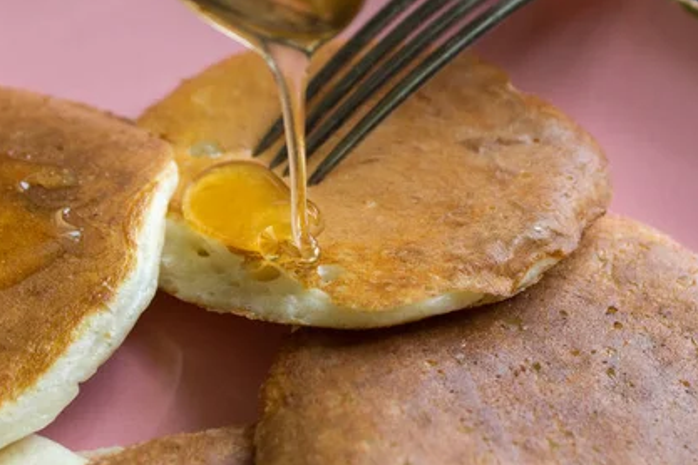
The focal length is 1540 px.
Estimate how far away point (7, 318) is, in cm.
26.1
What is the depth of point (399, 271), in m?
0.267
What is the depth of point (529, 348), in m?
0.263
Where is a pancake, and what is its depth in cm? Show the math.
Pixel: (389, 201)
Opposite edges: (171, 211), (610, 191)
Size in the image = sqrt((610 - 171)**2 + (211 - 191)**2) = 439 px
Physical size ~ 8.0 cm
Depth = focal length * physical size / size in the image = 1540 * 8.0 / 439 = 28.1 cm
